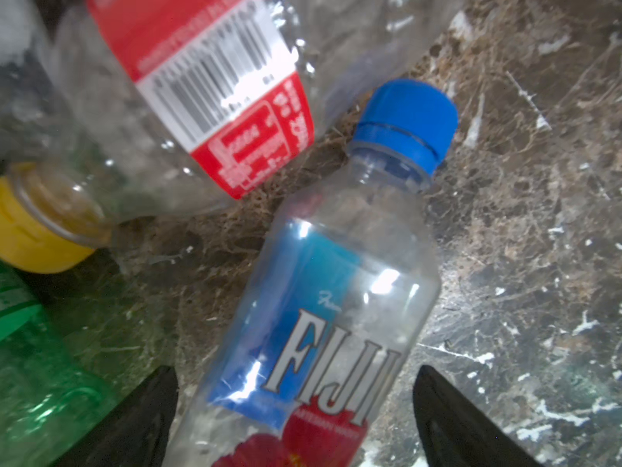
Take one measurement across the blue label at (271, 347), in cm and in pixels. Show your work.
Physical size ≈ 5.1 cm
Edge pixels: (243, 414), (321, 234)
Size in pixels = √((321 - 243)² + (414 - 234)²) = 196 px
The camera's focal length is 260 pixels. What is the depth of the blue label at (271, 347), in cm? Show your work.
Depth = focal length × physical size / size in pixels = 260 × 5.1 / 196 = 6.8 cm
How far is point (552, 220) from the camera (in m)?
0.130
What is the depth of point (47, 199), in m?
0.073
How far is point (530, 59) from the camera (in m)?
0.121
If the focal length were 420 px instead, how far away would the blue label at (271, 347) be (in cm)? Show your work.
Depth = focal length × physical size / size in pixels = 420 × 5.1 / 196 = 10.9 cm
